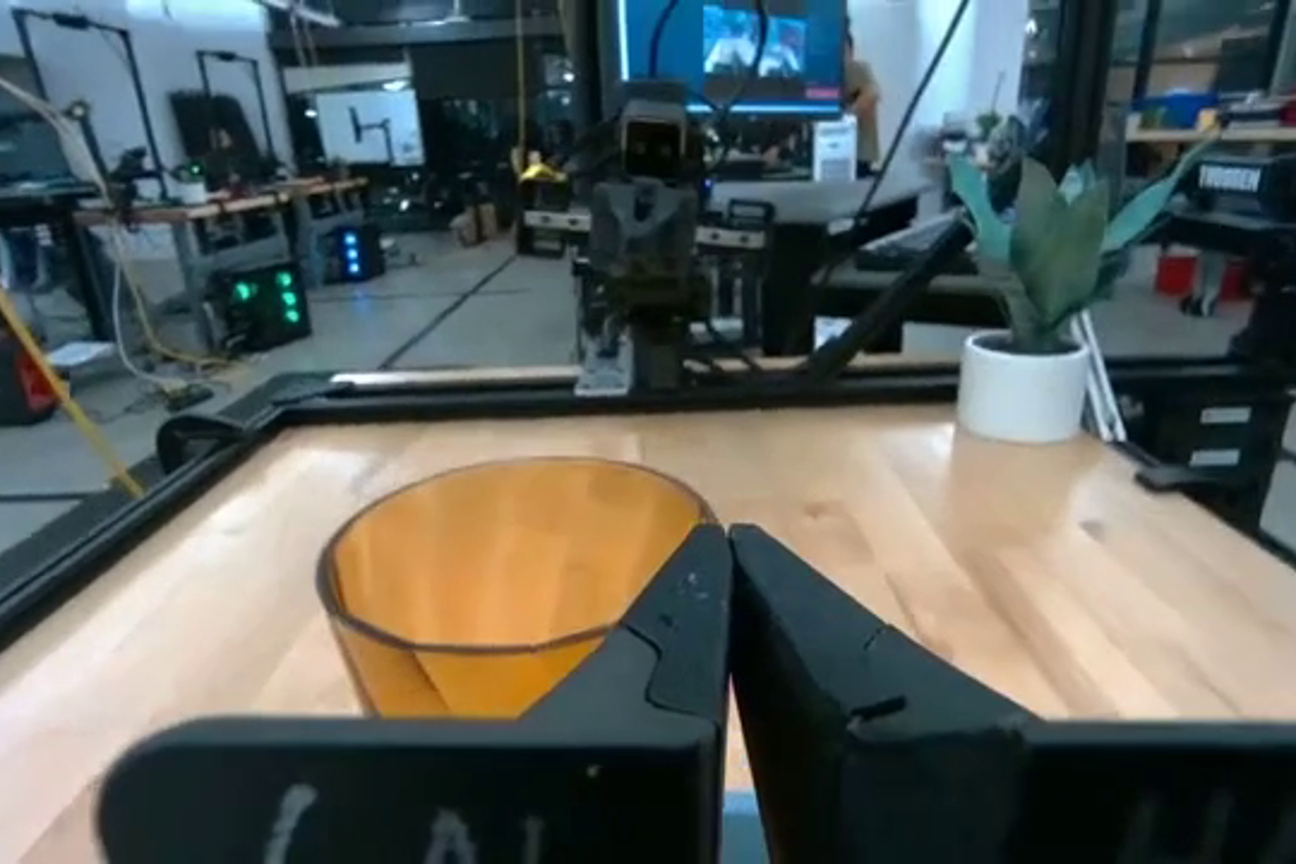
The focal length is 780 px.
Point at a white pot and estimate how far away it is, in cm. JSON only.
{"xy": [1026, 361], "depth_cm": 62.0}
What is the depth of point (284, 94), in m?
4.935
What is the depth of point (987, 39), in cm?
489.8
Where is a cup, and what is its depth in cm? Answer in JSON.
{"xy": [505, 558], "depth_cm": 22.0}
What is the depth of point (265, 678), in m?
0.399
